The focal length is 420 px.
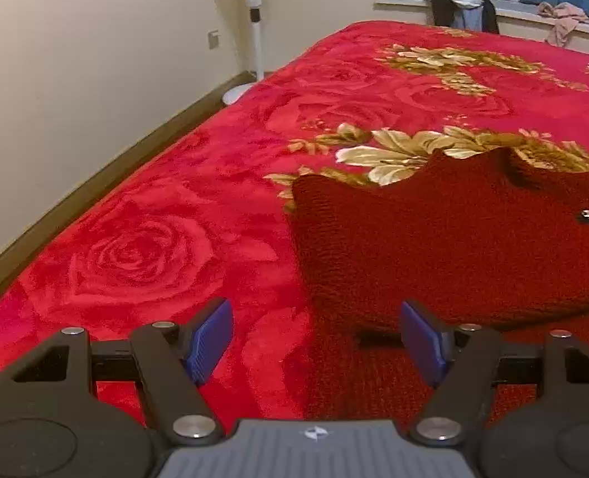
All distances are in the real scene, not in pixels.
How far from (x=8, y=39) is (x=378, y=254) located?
1.220 metres

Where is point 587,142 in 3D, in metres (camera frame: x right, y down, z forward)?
(0.483, -0.151, 0.550)

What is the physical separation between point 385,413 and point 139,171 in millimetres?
465

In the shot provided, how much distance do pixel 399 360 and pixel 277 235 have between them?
0.183 meters

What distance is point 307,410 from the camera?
0.804 ft

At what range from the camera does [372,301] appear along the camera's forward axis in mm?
295

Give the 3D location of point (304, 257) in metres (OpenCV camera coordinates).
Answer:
(0.008, 0.015, 0.343)

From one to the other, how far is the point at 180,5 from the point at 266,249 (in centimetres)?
165.8

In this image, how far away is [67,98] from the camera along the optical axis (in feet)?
3.907

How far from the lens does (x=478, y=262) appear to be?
13.00 inches

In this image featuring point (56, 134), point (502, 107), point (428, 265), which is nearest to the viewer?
point (428, 265)

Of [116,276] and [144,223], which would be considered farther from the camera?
[144,223]

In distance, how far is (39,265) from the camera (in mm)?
389

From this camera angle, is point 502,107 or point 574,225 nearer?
point 574,225

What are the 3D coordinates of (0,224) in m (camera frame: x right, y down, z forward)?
(-0.913, -0.024, 1.051)

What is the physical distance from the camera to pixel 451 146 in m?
0.542

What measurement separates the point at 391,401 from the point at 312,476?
0.208m

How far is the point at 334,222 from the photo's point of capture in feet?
1.162

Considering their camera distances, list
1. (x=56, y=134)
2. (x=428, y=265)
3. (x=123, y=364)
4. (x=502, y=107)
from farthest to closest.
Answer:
(x=56, y=134)
(x=502, y=107)
(x=428, y=265)
(x=123, y=364)

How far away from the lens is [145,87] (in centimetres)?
153.5

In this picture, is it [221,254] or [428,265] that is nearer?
[428,265]

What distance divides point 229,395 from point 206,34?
1911 millimetres

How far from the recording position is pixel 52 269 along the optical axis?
1.249 feet
